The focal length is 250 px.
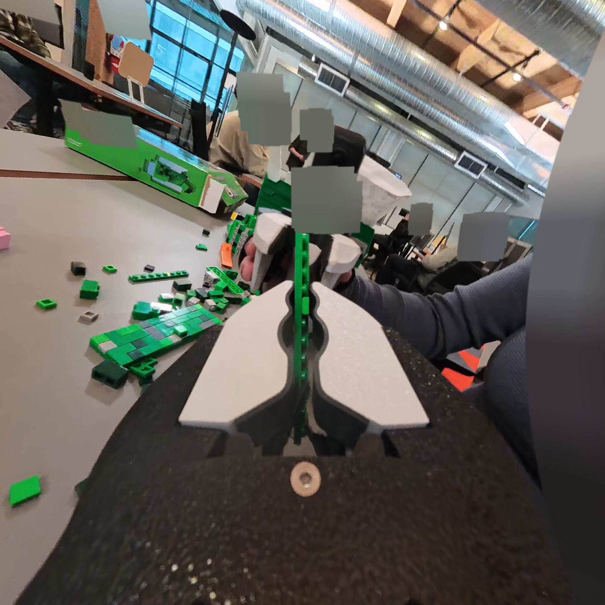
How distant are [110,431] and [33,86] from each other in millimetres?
2952

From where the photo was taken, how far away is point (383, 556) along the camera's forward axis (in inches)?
1.60

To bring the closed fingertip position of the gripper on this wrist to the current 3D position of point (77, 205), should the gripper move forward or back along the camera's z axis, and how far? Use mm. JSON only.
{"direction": "forward", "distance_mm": 180}

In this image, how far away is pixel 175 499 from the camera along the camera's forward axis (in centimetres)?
4.7

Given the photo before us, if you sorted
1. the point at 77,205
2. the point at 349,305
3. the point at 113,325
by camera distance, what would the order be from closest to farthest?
the point at 349,305 → the point at 113,325 → the point at 77,205

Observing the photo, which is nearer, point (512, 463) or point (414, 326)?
point (512, 463)

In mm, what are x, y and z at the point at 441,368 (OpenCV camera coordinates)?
(292, 139, 534)

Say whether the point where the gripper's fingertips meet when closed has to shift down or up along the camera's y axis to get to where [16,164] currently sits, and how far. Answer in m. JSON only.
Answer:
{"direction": "up", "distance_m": 0.176}

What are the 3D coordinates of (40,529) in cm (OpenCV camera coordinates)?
(-10.2, 8.8, 9.8)

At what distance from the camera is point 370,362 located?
0.080 m

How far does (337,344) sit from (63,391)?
159 mm

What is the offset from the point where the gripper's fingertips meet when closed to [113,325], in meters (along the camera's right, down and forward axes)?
(-0.145, 0.027, 0.050)

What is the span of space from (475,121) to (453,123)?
1.520 ft

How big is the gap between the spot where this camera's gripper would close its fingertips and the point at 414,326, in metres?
0.277

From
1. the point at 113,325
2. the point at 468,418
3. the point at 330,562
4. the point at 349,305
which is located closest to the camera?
the point at 330,562

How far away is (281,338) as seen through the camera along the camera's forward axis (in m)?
0.091

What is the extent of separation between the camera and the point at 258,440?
7.2 centimetres

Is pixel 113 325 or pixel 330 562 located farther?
pixel 113 325

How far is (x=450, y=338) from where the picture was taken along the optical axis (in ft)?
1.228

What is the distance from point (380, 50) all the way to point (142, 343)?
532.4 centimetres

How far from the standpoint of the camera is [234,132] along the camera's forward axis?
1.925m

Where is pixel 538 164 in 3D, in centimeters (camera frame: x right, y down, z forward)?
(413.8, -241.0, 444.7)

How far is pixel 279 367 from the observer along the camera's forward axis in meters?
0.078

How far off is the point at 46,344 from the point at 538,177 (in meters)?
6.631

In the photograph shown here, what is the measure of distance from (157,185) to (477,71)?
576.2cm

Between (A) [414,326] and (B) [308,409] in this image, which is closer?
(B) [308,409]

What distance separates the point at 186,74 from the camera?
484.1cm
